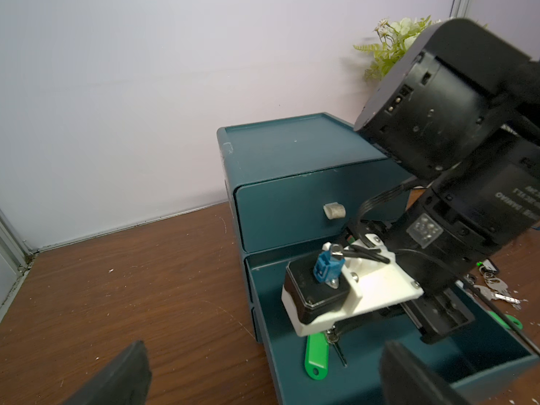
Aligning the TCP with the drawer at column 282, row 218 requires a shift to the right.
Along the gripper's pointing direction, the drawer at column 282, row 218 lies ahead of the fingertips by 149 millimeters.
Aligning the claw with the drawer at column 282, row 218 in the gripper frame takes 20 millimeters right and 32 millimeters down.
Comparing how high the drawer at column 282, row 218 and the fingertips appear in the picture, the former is higher.
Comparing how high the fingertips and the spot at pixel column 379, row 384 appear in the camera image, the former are higher.
